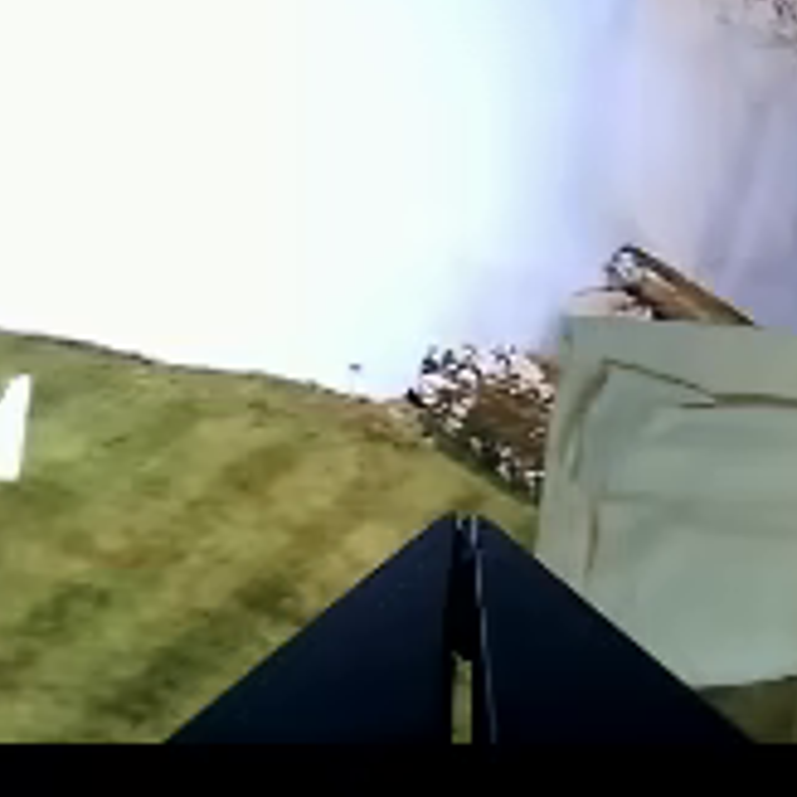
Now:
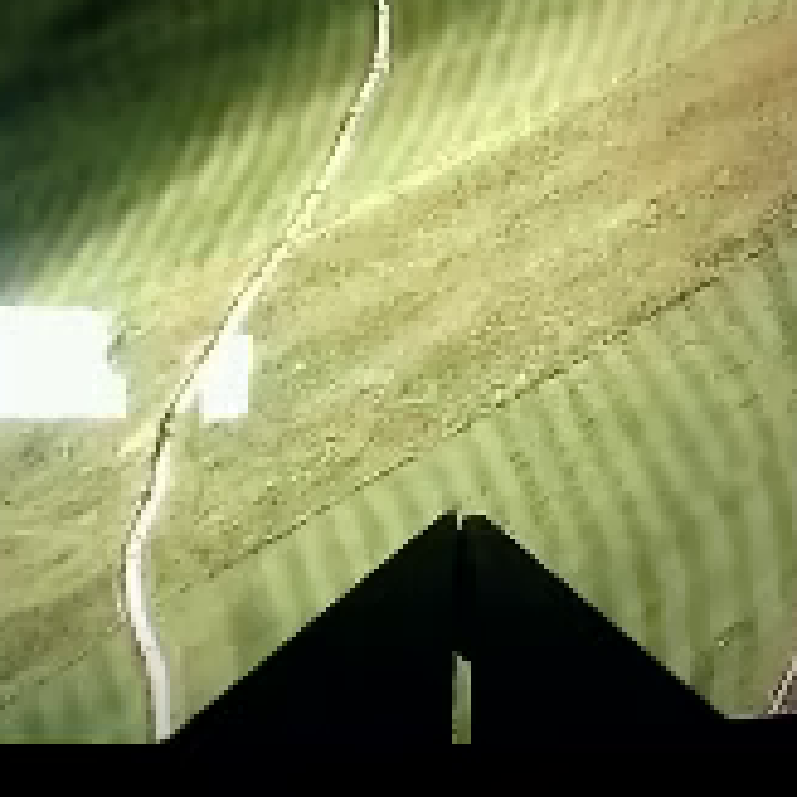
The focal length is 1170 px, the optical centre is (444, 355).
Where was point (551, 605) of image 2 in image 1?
on the gripper
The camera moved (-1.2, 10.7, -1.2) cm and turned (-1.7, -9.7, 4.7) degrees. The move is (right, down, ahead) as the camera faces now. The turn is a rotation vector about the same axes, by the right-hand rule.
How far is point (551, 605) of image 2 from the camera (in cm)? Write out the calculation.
Match in image 1: it moves with the camera, so can't triangulate
Depth ≈ 13.5 cm
